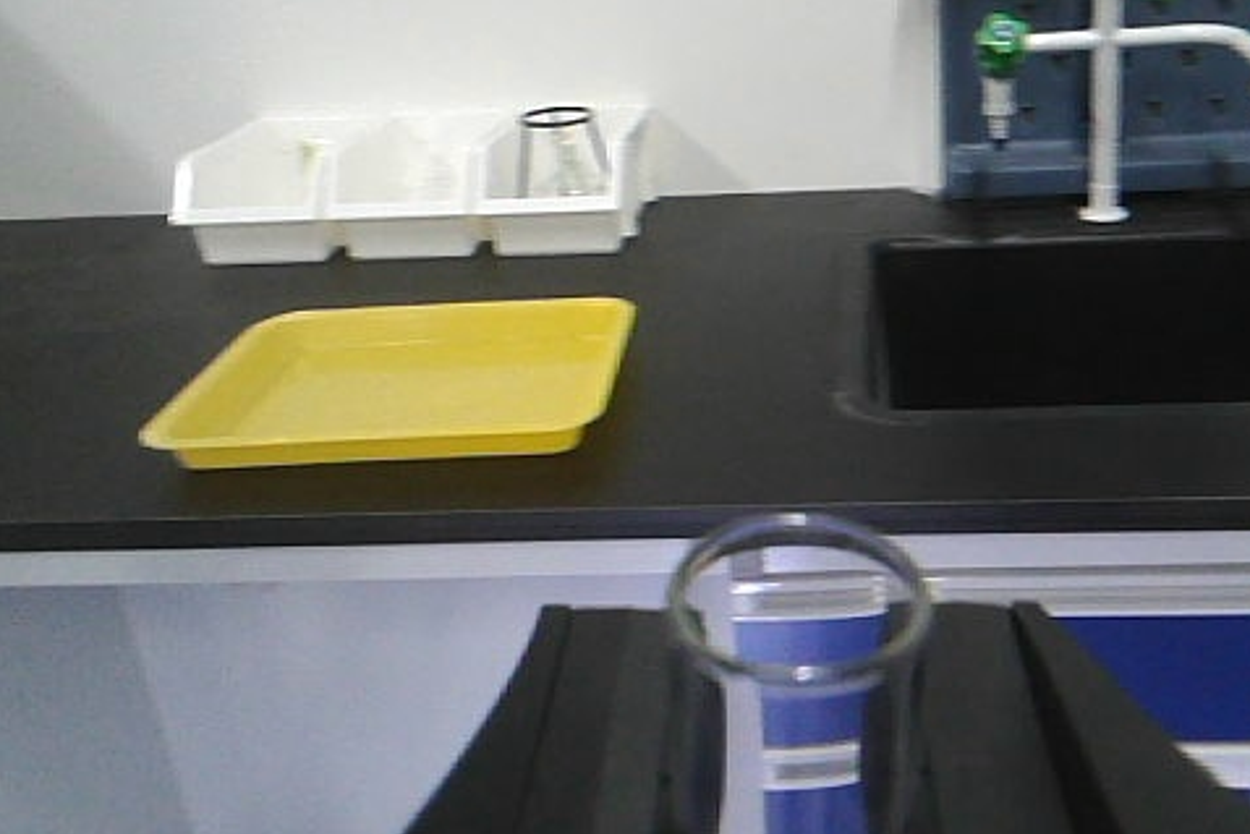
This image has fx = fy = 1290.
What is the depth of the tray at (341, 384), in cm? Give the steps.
Real size: about 33.5 cm
Edges: (182, 392), (616, 373)
Size in pixels = sqrt((616 - 182)^2 + (392 - 373)^2) = 434 px
Depth = focal length * real size / size in pixels = 1290 * 33.5 / 434 = 99.6 cm
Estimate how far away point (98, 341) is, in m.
1.200
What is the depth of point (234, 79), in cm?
152.7
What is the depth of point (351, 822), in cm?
144.6
